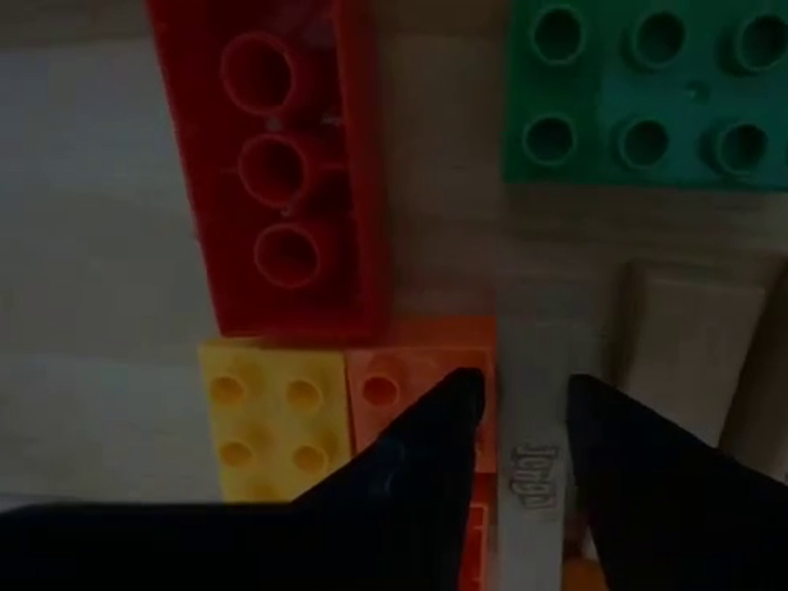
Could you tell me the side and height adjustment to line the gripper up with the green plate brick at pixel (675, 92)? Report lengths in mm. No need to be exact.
It needs 21 mm right and 57 mm up.
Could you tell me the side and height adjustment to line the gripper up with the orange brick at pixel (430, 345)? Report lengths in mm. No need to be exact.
It needs 19 mm left and 12 mm up.
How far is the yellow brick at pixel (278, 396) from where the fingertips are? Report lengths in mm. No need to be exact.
About 48 mm from the yellow brick at pixel (278, 396).
